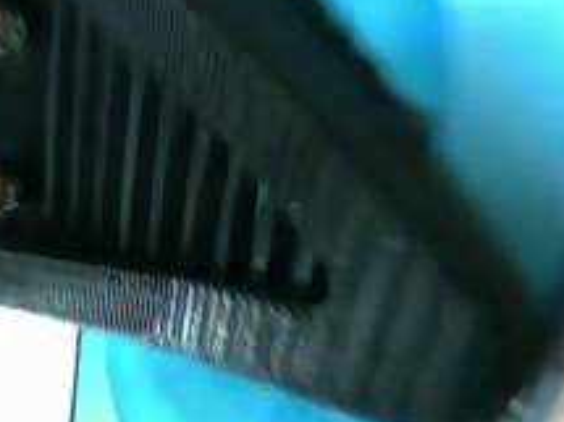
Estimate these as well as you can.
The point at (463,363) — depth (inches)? approx. 2.5 in
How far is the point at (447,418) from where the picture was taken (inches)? approx. 2.5 in
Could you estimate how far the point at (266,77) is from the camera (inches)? approx. 2.6 in
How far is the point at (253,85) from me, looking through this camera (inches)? approx. 2.6 in
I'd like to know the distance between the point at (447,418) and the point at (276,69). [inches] approx. 1.2 in
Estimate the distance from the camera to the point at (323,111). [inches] approx. 2.6 in
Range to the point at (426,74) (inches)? approx. 2.7 in
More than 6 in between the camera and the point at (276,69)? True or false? false
